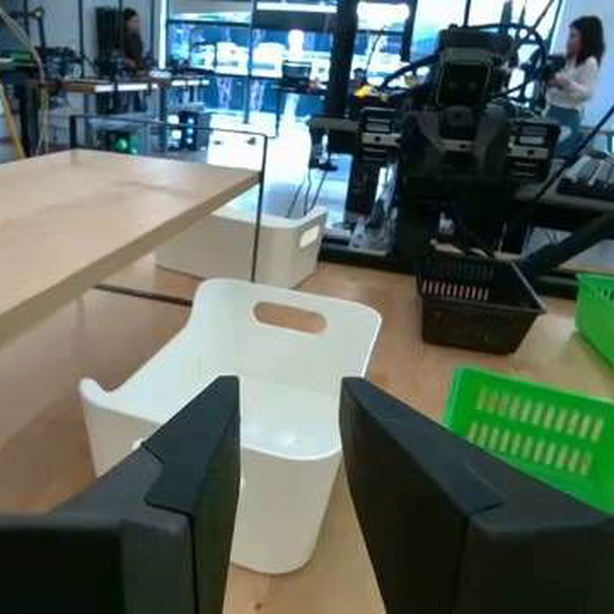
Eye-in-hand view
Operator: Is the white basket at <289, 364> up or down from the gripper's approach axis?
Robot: Down.
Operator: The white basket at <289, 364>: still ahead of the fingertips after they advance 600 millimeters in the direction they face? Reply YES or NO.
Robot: NO.
